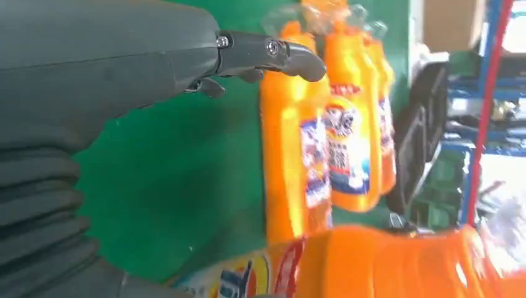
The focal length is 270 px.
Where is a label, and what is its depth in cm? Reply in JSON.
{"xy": [349, 151], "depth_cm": 38.6}
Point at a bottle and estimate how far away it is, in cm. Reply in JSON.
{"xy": [375, 28], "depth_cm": 42.3}
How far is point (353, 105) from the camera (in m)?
0.37
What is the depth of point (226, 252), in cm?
31.4
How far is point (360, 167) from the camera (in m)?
0.39
